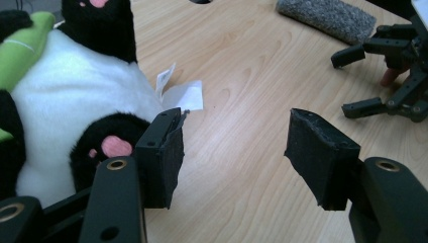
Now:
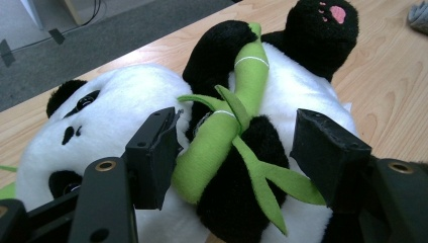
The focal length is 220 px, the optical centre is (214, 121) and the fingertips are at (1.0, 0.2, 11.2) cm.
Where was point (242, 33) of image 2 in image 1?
[10, 20]
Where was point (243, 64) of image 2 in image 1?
[1, 46]
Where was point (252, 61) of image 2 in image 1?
[8, 44]
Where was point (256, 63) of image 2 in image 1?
[11, 45]
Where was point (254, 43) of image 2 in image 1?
[28, 29]
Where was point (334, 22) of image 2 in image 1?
[90, 5]
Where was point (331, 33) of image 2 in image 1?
[87, 16]
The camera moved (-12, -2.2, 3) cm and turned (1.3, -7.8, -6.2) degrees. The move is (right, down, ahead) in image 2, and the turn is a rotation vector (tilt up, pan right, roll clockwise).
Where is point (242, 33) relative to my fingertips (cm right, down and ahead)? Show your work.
Same point in image 1: (10, 20)
Lens distortion: small
Without the rotation = (10, 20) rotated by (-1.3, 7.8, 6.2) degrees = (71, 18)
Shift in x = 71 − 242 = -171 px
Pixels from centre = 71 − 214 = -143 px
Depth = (focal length × move right − pixels from centre × move ahead) ÷ shift = (220 × (-12) − (-143) × 3) ÷ (-171) = (-2640 − (-429)) ÷ (-171) = -2211 ÷ (-171) = 12.9 cm
Right of the camera = (x − centre x) × depth ÷ focal length = (242 − 214) × 12.9 ÷ 220 = 1.6 cm
Down from the camera = (y − centre y) × depth ÷ focal length = (33 − 121) × 12.9 ÷ 220 = -5.2 cm
From the fingertips = (right, down, depth) − fingertips = (1.6, -5.2, 12.9) − (1.0, 0.2, 11.2) = (0.6, -5.4, 1.7) cm
Would the fingertips close on that exact spot? no
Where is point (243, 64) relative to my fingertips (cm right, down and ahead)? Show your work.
Same point in image 1: (1, 46)
Lens distortion: small
Without the rotation = (1, 46) rotated by (-1.3, 7.8, 6.2) degrees = (61, 41)
Shift in x = 61 − 243 = -182 px
Pixels from centre = 61 − 214 = -153 px
Depth = (focal length × move right − pixels from centre × move ahead) ÷ shift = (220 × (-12) − (-153) × 3) ÷ (-182) = (-2640 − (-459)) ÷ (-182) = -2181 ÷ (-182) = 12.0 cm
Right of the camera = (x − centre x) × depth ÷ focal length = (243 − 214) × 12.0 ÷ 220 = 1.6 cm
Down from the camera = (y − centre y) × depth ÷ focal length = (64 − 121) × 12.0 ÷ 220 = -3.1 cm
From the fingertips = (right, down, depth) − fingertips = (1.6, -3.1, 12.0) − (1.0, 0.2, 11.2) = (0.6, -3.3, 0.8) cm
Would the fingertips close on that exact spot? no
